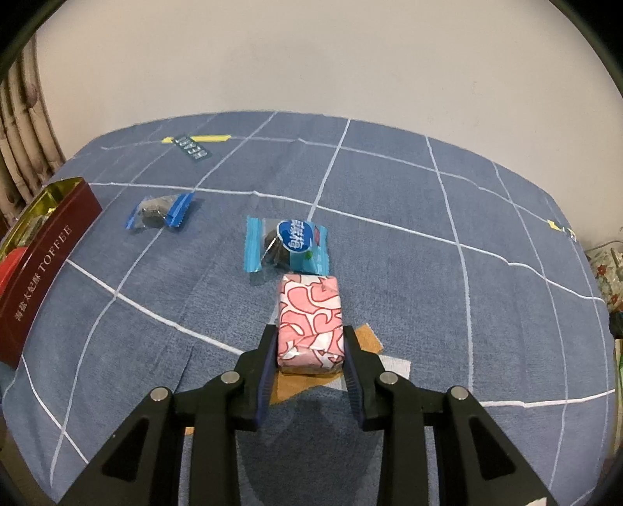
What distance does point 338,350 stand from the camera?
104mm

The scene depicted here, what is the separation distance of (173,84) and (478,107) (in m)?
0.57

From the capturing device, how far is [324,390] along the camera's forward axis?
0.364 ft

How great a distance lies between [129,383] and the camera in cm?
10.3

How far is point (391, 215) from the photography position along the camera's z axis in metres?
0.19

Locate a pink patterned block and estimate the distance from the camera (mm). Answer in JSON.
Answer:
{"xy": [310, 323], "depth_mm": 111}

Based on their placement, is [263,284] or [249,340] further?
[263,284]

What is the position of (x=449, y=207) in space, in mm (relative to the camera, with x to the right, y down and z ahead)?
(142, -62, 203)

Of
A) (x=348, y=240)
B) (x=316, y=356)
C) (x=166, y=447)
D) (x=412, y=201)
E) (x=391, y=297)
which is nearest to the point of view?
(x=166, y=447)

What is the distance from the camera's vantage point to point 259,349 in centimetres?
9.5

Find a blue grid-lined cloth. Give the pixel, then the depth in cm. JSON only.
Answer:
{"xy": [389, 187], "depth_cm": 21.5}

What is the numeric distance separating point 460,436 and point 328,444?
0.07m

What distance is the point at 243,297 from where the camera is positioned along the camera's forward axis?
0.14 m

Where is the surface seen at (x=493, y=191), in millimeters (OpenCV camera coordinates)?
(244, -102, 231)

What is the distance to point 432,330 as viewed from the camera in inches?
5.09

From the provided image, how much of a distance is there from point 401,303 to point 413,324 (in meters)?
0.02

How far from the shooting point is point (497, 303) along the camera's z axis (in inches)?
5.43

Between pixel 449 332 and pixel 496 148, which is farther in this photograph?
pixel 496 148

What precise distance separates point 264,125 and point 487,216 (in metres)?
0.32
